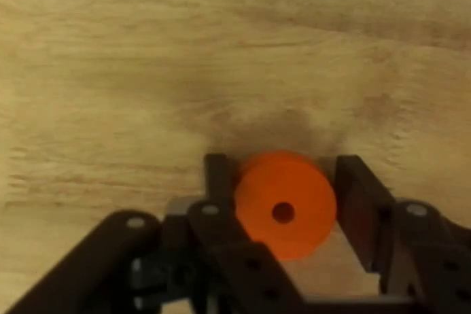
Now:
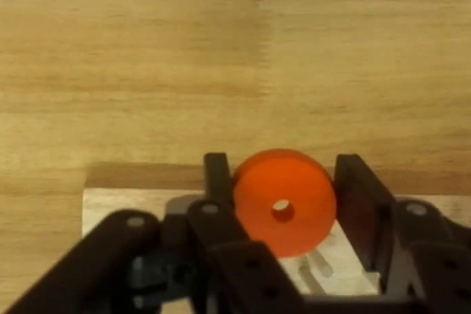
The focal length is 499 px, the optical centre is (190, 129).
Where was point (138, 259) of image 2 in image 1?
on the gripper
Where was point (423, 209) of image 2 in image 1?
on the gripper
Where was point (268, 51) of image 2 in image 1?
hidden
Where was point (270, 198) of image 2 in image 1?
moved
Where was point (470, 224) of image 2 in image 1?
on the gripper
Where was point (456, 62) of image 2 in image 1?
out of view
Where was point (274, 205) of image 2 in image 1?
moved
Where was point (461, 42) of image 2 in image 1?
out of view
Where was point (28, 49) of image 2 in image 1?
hidden
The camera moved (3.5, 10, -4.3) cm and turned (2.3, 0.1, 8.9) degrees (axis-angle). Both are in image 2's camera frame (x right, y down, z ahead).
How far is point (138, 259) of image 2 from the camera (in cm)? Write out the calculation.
Same point in image 1: it moves with the camera, so can't triangulate
Estimated depth ≈ 10.9 cm
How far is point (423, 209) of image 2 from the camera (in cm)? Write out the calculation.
Same point in image 1: it moves with the camera, so can't triangulate
Estimated depth ≈ 12.6 cm
